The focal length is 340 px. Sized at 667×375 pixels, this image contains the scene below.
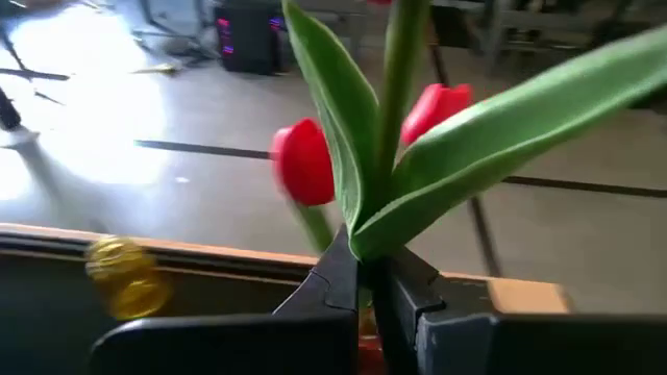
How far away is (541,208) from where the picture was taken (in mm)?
1870

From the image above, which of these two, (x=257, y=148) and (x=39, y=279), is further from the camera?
(x=257, y=148)

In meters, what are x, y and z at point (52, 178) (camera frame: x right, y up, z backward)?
(-1.599, 0.051, -1.862)

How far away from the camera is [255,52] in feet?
8.963

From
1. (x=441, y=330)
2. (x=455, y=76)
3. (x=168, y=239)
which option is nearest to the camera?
(x=441, y=330)

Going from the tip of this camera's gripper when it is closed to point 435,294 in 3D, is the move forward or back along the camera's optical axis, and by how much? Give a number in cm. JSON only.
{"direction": "back", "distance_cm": 4.3}

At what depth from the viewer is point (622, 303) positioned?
1466mm

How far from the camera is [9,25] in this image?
338.0 cm

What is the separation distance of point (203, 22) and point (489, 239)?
3334mm

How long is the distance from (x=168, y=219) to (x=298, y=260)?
1.420 metres

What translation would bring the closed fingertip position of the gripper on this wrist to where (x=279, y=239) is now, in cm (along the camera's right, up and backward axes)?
(-30.1, -22.7, -151.4)

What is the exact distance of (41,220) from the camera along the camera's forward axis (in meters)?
1.648

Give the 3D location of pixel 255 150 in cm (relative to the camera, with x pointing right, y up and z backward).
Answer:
(-52.5, 23.2, -210.4)

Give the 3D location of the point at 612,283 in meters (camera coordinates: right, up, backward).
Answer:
(1.244, -0.440, -1.537)

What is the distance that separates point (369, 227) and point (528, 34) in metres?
3.721

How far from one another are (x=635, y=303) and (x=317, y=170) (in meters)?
1.903

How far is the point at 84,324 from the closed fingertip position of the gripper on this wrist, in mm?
486

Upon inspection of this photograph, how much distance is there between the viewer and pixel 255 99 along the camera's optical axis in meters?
2.561

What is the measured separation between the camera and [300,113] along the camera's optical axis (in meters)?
2.455

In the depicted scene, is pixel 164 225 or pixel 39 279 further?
pixel 164 225

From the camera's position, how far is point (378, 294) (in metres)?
0.088

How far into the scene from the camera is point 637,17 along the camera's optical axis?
269.1 centimetres

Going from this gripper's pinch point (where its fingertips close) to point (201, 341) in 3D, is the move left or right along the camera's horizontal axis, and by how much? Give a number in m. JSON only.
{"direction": "left", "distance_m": 0.025}

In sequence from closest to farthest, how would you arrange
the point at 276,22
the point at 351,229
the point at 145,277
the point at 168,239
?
the point at 351,229 < the point at 145,277 < the point at 168,239 < the point at 276,22

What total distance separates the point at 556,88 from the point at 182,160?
2.173 meters

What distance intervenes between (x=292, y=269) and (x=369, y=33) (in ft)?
10.458

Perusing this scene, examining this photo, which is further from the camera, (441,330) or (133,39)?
(133,39)
